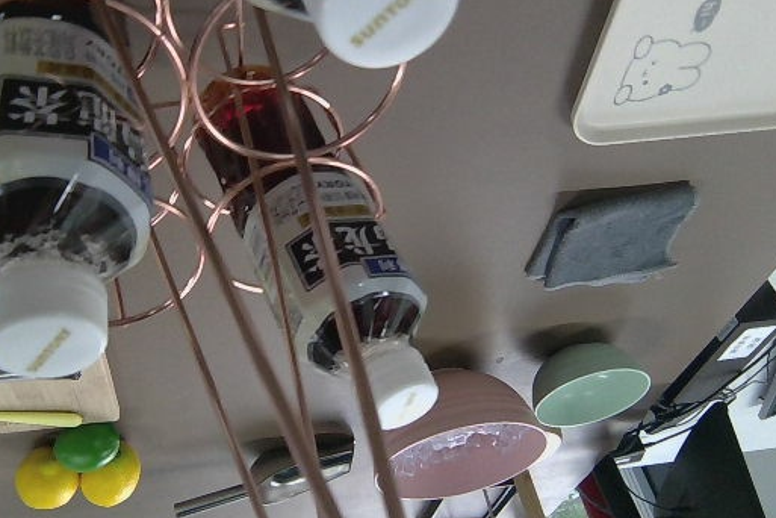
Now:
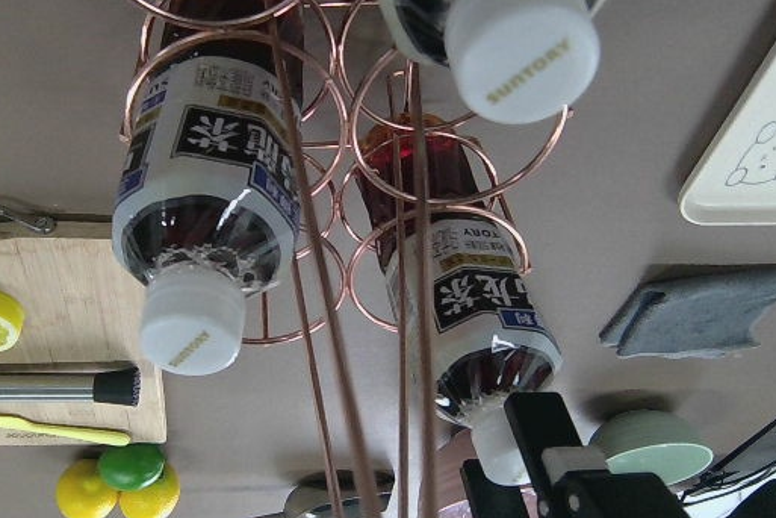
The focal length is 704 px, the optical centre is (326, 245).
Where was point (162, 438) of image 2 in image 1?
[115, 416]
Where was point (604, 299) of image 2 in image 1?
[521, 231]
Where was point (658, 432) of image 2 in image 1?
[598, 362]
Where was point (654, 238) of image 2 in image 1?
[557, 165]
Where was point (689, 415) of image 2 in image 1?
[627, 345]
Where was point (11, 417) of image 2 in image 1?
out of view
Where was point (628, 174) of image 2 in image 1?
[520, 101]
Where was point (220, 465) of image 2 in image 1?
[178, 440]
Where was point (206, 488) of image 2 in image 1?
[169, 466]
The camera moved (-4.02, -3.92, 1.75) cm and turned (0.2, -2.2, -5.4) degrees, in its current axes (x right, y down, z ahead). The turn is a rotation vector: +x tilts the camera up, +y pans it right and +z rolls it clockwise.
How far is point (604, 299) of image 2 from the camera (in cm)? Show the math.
Same point in image 1: (521, 231)
Lens distortion: small
Without the rotation = (521, 231) rotated by (-0.2, 2.2, 5.4) degrees = (551, 253)
Disparity in x = 551 - 604 = -53 px
Pixels from centre = 551 - 326 = 225 px
Depth = (focal length * move right - pixels from centre * move ahead) / disparity = (704 * (-4.02) - 225 * 1.75) / (-53) = (-2830.08 - 393.75) / (-53) = -3223.83 / (-53) = 60.8 cm
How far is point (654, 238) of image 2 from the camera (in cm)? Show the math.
Same point in image 1: (557, 165)
Lens distortion: small
Without the rotation = (557, 165) rotated by (-0.2, 2.2, 5.4) degrees = (594, 190)
Disparity in x = 594 - 654 = -60 px
Pixels from centre = 594 - 326 = 268 px
Depth = (focal length * move right - pixels from centre * move ahead) / disparity = (704 * (-4.02) - 268 * 1.75) / (-60) = (-2830.08 - 469) / (-60) = -3299.08 / (-60) = 55.0 cm
